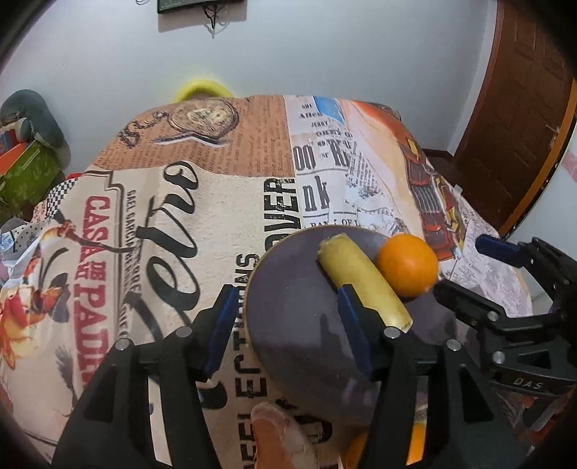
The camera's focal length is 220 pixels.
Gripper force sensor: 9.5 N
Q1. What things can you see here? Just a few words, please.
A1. Plate, orange, yellow object, printed cloth, gripper, door

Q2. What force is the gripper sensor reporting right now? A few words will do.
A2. 9.5 N

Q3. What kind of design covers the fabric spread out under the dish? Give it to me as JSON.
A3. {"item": "fabric", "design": "printed lettering and illustrations"}

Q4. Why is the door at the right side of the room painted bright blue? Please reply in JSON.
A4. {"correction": "The door is not bright blue; it is brown."}

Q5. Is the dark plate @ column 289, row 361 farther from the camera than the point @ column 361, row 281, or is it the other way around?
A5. point @ column 361, row 281

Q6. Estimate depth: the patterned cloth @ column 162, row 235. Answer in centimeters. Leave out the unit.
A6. 19.3

